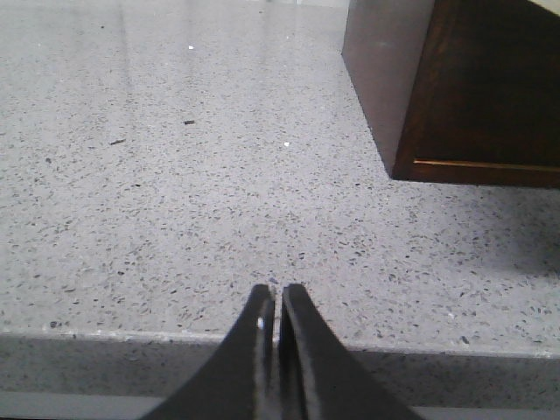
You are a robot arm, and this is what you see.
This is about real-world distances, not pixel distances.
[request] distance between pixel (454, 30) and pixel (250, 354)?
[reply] roughly 20 centimetres
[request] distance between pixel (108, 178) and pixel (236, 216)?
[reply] roughly 8 centimetres
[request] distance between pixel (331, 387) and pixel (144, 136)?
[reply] roughly 26 centimetres
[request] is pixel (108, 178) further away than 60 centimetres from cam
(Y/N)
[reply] N
